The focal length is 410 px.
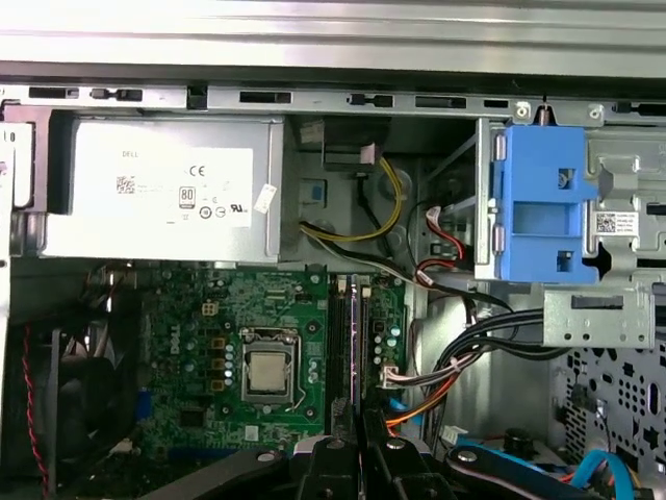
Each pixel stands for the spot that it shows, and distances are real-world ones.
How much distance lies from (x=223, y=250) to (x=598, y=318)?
8.06 inches

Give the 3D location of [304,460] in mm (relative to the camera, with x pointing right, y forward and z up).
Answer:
(-7, 102, -51)

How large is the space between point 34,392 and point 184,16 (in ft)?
0.70

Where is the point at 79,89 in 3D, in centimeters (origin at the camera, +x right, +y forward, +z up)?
(-13.4, 21.6, 8.8)

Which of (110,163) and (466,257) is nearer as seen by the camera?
(110,163)

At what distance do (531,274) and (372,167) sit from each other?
10.0 centimetres

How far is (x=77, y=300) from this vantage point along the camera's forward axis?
0.28 metres

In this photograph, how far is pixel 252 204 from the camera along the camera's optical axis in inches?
8.81

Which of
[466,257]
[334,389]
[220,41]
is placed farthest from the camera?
[334,389]

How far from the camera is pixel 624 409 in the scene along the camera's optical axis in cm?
29.7

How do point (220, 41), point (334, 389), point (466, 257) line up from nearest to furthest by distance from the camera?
point (220, 41) → point (466, 257) → point (334, 389)

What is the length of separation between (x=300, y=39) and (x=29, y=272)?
7.64 inches

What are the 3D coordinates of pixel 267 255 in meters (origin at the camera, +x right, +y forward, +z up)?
(-0.034, 0.224, 0.000)

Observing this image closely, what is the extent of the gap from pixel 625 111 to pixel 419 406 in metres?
0.23

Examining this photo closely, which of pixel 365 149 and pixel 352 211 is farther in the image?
pixel 352 211

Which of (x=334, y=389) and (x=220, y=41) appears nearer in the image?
(x=220, y=41)

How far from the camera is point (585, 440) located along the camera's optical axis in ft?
1.12

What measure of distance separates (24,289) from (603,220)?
0.32 metres

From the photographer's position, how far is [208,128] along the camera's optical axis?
224 millimetres

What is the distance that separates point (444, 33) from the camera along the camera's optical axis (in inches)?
8.21

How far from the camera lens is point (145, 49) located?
209 mm

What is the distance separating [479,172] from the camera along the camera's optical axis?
215 millimetres

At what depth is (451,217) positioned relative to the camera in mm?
309
